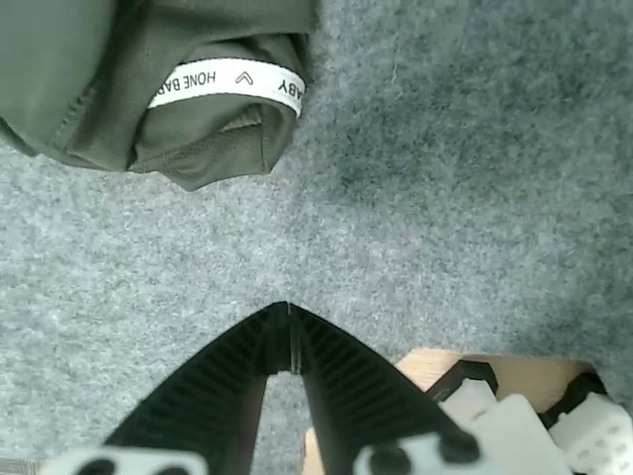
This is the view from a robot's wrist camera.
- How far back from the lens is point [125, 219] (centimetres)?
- roughly 17.3 centimeters
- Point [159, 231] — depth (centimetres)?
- roughly 17.4 centimeters
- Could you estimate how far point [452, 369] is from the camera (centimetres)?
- roughly 19.9 centimeters
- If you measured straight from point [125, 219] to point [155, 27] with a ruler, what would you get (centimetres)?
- roughly 7.4 centimeters
